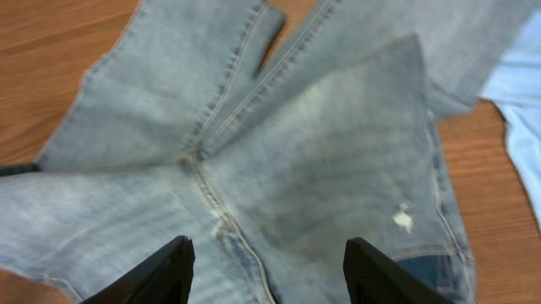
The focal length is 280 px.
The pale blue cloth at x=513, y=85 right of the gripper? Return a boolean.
true
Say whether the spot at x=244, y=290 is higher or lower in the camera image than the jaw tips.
lower
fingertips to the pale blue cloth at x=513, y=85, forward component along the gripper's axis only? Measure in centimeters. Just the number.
18.9
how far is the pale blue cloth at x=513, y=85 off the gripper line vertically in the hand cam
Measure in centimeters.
up: 2.1
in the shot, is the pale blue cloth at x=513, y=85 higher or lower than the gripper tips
higher
